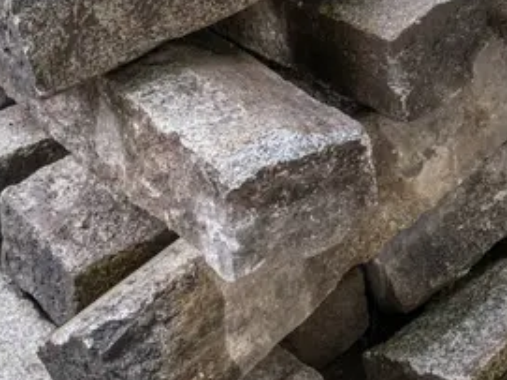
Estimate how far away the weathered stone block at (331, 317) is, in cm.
320.3
